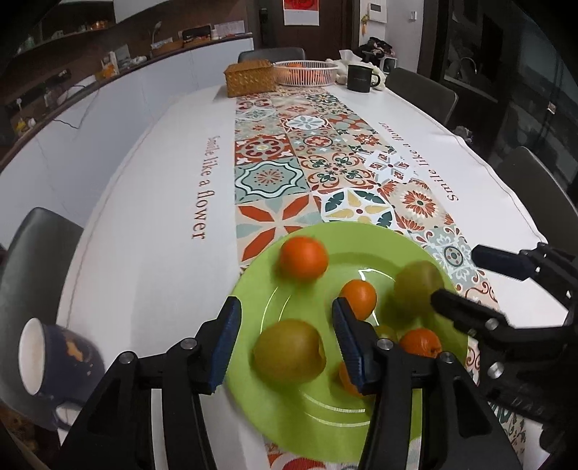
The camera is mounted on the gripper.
| far object the big orange vs the wicker box | wicker box |
| grip width for the big orange (centimeters) | 4 |
| nearer to lens (the green plate / the black mug) | green plate |
| the white basket or the green pear nearer camera | green pear |
